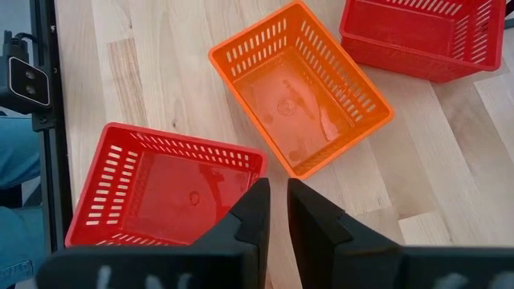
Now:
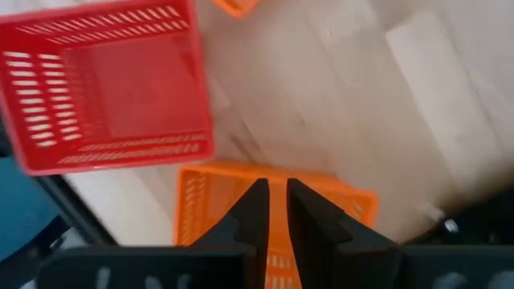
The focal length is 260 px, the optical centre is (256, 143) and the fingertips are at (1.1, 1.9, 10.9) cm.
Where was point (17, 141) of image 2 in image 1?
[76, 215]
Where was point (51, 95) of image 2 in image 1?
[118, 183]
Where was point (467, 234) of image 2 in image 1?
out of view
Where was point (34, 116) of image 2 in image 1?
[98, 197]
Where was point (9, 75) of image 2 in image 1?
[104, 162]
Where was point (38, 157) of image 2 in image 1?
[80, 234]
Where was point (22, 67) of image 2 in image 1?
[114, 157]
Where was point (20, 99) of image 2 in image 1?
[99, 181]
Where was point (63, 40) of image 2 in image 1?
[150, 146]
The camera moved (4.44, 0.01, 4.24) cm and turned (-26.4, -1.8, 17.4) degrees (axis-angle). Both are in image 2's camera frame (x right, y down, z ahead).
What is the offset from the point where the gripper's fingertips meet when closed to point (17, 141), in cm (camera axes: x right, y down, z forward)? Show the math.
Match in image 1: (76, 215)
Lens distortion: small
Without the rotation = (76, 215) rotated by (26.4, 1.8, -17.4) degrees = (108, 140)
Parallax in x = 108 - 17 = 91 px
Pixels from centre = 108 - 256 = -148 px
Depth = (focal length * move right - pixels from centre * move ahead) / parallax = (260 * 4.44 - (-148) * 4.24) / 91 = (1154.4 - (-627.52)) / 91 = 1781.92 / 91 = 19.6 cm
Right of the camera ≈ -18.3 cm
Down from the camera ≈ -0.1 cm
Offset = (right, down, depth) - fingertips = (-18.3, -0.1, 19.6) - (1.1, 1.9, 10.9) = (-19.4, -2.0, 8.7) cm
Between the fingers? no
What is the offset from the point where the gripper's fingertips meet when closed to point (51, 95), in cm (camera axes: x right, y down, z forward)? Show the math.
Match in image 1: (118, 183)
Lens distortion: small
Without the rotation = (118, 183) rotated by (26.4, 1.8, -17.4) degrees = (128, 102)
Parallax in x = 128 - 51 = 77 px
Pixels from centre = 128 - 256 = -128 px
Depth = (focal length * move right - pixels from centre * move ahead) / parallax = (260 * 4.44 - (-128) * 4.24) / 77 = (1154.4 - (-542.72)) / 77 = 1697.12 / 77 = 22.0 cm
Right of the camera ≈ -17.6 cm
Down from the camera ≈ -4.1 cm
Offset = (right, down, depth) - fingertips = (-17.6, -4.1, 22.0) - (1.1, 1.9, 10.9) = (-18.7, -6.0, 11.1) cm
Between the fingers? no
